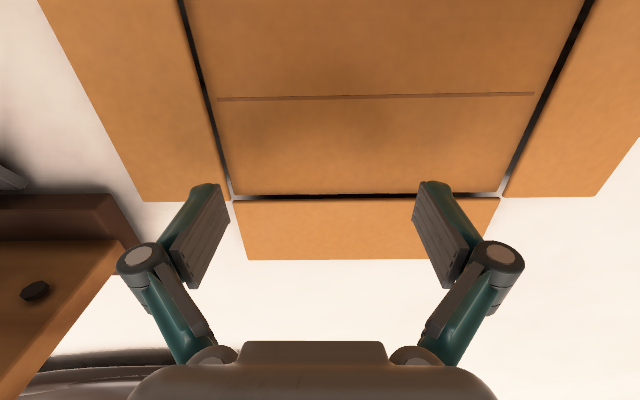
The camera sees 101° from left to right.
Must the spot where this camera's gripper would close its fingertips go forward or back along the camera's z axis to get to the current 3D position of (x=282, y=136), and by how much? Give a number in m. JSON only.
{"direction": "forward", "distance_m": 0.021}

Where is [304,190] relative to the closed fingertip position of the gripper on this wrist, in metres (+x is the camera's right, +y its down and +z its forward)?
(-0.010, -0.007, 0.044)

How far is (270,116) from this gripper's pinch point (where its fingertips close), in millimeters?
57

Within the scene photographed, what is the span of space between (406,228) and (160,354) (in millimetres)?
372

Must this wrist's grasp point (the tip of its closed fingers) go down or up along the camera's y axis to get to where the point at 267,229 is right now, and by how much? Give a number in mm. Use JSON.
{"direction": "down", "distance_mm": 21}

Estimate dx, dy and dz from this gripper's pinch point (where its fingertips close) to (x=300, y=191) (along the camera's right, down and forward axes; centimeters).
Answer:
(-1.3, -0.6, 4.5)

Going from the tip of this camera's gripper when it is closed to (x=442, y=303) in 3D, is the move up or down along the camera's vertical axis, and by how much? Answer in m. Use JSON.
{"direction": "down", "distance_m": 0.029}

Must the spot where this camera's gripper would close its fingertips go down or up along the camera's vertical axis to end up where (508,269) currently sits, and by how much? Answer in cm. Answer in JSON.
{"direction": "down", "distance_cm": 2.1}

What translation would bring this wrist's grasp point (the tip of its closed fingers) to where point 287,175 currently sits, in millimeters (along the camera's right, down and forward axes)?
(-21, -17, 37)

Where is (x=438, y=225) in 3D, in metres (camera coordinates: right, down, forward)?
(0.048, 0.010, 0.107)

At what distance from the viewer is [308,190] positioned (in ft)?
0.592

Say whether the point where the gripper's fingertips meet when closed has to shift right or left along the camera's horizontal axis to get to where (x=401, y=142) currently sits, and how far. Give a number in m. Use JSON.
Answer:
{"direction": "right", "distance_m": 0.049}

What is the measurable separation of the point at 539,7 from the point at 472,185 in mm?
96

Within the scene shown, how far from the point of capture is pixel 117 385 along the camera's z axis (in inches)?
12.85

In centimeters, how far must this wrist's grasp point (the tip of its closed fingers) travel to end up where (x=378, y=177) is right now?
5.6

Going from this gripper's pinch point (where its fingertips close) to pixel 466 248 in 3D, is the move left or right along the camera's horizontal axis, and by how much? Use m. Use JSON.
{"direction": "right", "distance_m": 0.051}

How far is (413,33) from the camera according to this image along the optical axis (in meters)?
0.126

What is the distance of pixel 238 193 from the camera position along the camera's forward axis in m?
0.182

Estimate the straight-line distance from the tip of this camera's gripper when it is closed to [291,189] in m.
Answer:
0.048

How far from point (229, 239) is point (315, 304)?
120 millimetres
